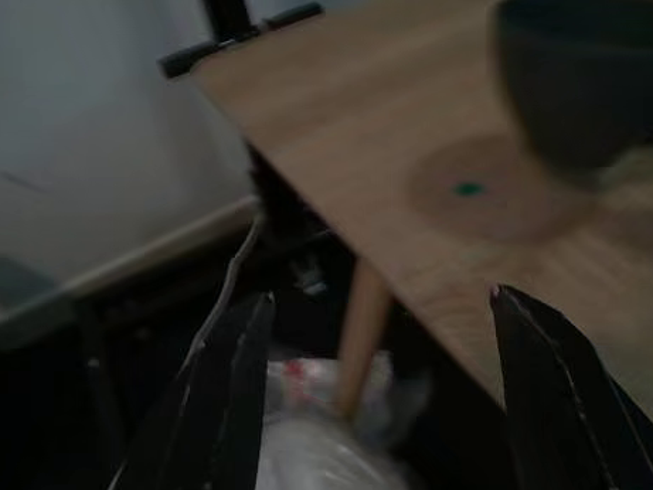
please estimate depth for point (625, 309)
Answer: Point (625, 309) sits about 23.9 centimetres away.
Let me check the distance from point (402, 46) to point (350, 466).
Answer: About 46.6 centimetres, straight-line.
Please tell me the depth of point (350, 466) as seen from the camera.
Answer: The depth is 66.7 centimetres.
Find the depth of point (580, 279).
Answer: About 25.6 centimetres from the camera.
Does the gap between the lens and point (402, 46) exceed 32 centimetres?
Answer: Yes
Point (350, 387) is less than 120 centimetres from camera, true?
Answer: Yes
